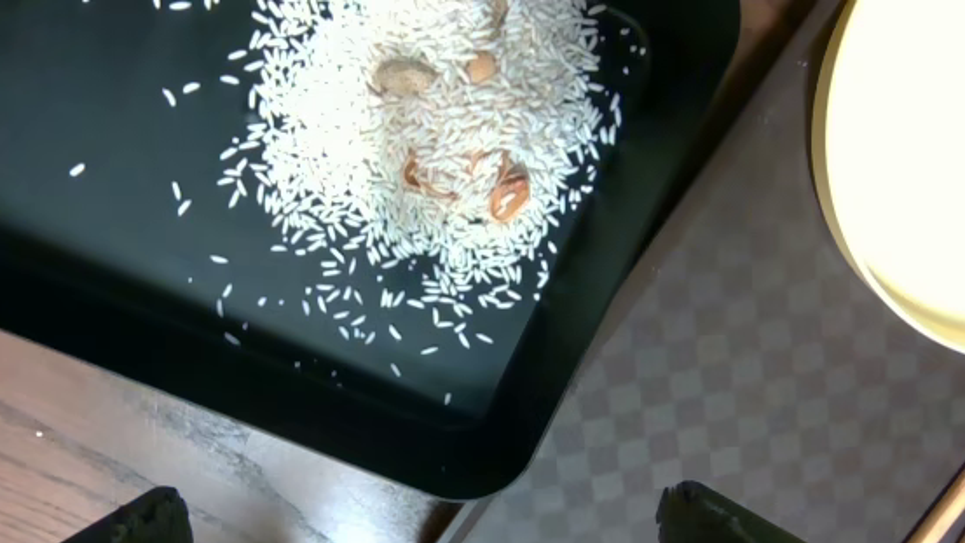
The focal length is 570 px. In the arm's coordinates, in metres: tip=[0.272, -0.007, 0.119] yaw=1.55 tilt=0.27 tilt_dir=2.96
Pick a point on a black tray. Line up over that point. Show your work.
Black tray: at (7, 86)
Spot straight below the gripper: (404, 342)
Offset right in the image ≈ -0.139 m
Offset up in the image ≈ 0.091 m
Image right, in the arm's axes = (cos(yaw), sin(yaw)) = (cos(1.55), sin(1.55)) = (0.021, 1.000)
Image up, in the arm's axes = (-sin(yaw), cos(yaw)) = (-1.000, 0.021)
Move = offset right · image right + offset up · image up = -0.139 · (0.021, 1.000) + 0.091 · (-1.000, 0.021) = (-0.094, -0.137) m
Target = tip + move = (0.272, -0.007) + (-0.094, -0.137) = (0.178, -0.144) m
Length of the move = √((-0.094)² + (-0.137)²) = 0.166 m
Lined up before the move (within 0.02 m)? 0.166 ≥ 0.02, so no
